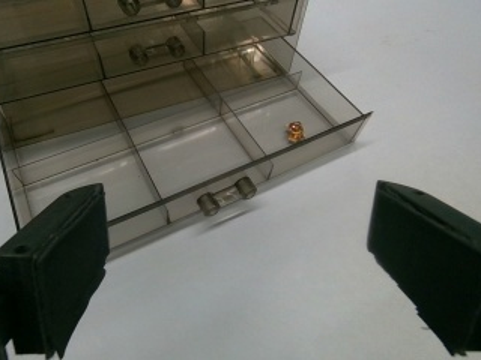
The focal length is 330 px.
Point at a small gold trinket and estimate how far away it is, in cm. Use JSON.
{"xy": [293, 129], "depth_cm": 23.8}
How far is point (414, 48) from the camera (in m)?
0.32
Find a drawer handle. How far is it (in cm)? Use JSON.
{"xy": [212, 201], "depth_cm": 18.7}
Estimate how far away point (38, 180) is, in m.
0.21
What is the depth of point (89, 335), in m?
0.16
